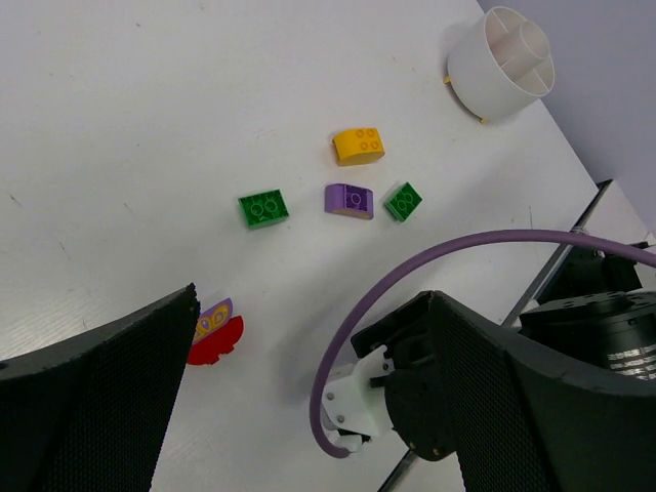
From the point of view of a person staring straight into this camera, is the red brick seen at 215,338 toward their left or right?
Answer: Right
For a person standing opposite the camera and facing it, which side of the purple brick seen at 349,198 is the red brick seen at 215,338 on from their point of view, left or right?
Answer: Right
Sweeping a ruler's edge top-to-bottom across the picture, which object does it meet first, the red brick seen at 215,338 or the purple brick seen at 349,198?
Answer: The purple brick
